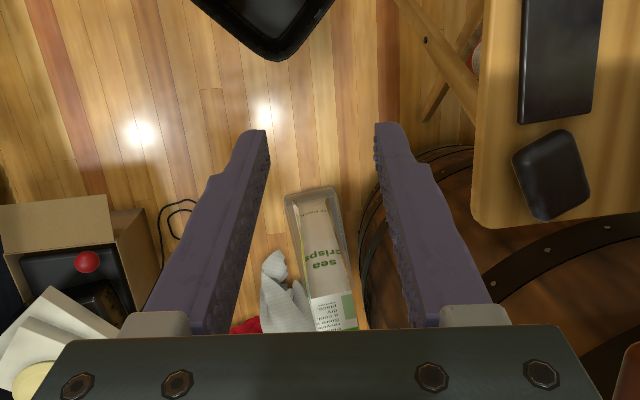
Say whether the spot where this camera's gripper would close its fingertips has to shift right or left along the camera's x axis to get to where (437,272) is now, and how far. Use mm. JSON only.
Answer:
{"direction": "right", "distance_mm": 25}

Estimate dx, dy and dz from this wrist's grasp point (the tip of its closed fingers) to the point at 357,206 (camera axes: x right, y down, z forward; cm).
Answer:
(10.9, 4.3, 97.2)

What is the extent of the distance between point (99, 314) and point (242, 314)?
1.499 ft

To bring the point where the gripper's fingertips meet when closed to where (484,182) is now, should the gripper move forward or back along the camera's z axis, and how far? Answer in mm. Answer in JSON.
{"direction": "forward", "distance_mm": 228}

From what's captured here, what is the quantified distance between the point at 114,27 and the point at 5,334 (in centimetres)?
71.0

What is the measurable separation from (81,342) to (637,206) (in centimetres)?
52.6

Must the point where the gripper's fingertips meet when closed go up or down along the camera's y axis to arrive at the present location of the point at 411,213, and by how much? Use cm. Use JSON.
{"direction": "down", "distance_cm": 2.8}

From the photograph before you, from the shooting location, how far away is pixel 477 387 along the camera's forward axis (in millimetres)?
54

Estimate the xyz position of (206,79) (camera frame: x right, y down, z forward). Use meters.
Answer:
(-0.282, -0.299, 0.969)

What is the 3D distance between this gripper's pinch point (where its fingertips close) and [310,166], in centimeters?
91.6

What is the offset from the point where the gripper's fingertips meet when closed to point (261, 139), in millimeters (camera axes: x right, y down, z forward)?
(-24, 0, -12)

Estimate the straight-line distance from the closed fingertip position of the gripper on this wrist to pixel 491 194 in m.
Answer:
0.293

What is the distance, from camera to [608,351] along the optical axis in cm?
38.3

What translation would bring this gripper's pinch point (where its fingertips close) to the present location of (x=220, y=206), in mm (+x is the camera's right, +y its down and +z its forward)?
(-30, 26, -53)

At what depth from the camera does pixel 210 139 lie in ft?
3.359

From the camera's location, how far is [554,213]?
0.385 metres

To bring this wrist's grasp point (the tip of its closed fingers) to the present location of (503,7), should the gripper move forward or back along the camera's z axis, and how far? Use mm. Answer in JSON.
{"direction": "forward", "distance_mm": 169}

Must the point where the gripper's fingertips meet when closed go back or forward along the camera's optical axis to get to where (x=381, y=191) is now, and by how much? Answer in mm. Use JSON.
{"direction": "back", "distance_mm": 24}

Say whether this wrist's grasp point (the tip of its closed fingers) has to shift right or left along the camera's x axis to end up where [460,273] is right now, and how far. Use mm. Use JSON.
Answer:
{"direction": "right", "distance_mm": 30}

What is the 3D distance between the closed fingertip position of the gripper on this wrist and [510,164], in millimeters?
293
